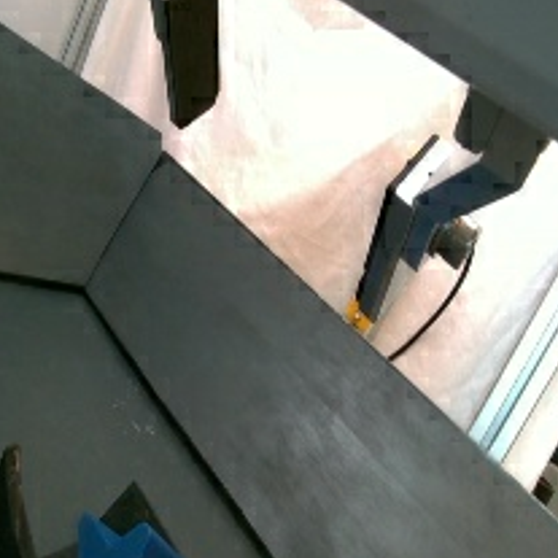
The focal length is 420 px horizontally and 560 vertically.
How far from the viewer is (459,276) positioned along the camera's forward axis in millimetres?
544

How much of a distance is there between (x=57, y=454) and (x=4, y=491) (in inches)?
5.39

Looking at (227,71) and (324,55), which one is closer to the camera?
(324,55)

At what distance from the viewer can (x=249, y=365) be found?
451mm

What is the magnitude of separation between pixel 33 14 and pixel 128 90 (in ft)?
0.774

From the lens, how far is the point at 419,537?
0.373 m

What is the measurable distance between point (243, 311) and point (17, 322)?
233mm

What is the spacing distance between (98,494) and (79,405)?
0.077 meters

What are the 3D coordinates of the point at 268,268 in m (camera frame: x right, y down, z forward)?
(-0.014, -0.010, 0.525)

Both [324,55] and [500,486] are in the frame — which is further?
[324,55]

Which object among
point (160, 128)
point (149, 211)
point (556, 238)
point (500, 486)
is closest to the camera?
point (500, 486)

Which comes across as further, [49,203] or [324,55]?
[324,55]

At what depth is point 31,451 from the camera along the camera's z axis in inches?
11.21

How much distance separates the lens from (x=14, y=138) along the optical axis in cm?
42.8

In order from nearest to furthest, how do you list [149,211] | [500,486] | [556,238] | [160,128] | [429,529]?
1. [429,529]
2. [500,486]
3. [556,238]
4. [149,211]
5. [160,128]

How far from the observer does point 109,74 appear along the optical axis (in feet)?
2.822

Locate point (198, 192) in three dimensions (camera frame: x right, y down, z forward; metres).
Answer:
(-0.115, -0.092, 0.592)

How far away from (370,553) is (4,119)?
47.8cm

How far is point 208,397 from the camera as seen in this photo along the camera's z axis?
1.404 ft

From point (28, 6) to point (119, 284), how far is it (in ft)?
2.032

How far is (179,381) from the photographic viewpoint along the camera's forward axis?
43.5 cm

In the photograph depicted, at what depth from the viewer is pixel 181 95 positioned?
13.9cm

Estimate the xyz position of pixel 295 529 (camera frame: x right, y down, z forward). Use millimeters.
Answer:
(14, 163, 369)
